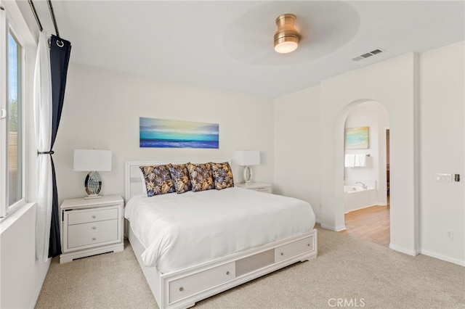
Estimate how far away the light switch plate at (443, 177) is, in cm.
277.3
